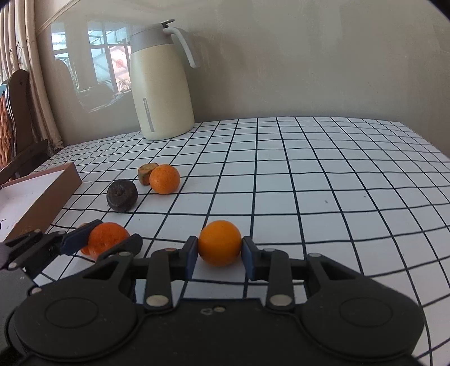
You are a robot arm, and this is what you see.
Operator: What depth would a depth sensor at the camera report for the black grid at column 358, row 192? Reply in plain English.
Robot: Looks like 210 millimetres.
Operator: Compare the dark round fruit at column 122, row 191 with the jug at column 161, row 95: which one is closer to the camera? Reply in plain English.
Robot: The dark round fruit is nearer.
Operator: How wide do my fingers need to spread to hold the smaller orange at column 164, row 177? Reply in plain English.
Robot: Maybe 39 millimetres.
